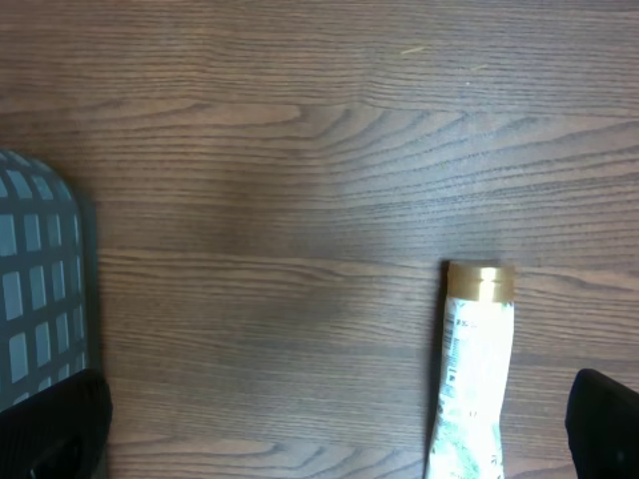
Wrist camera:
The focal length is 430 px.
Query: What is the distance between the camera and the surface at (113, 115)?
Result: approximately 0.366 metres
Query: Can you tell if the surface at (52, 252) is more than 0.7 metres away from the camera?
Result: no
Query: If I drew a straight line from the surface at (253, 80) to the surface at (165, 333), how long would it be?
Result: approximately 0.227 metres
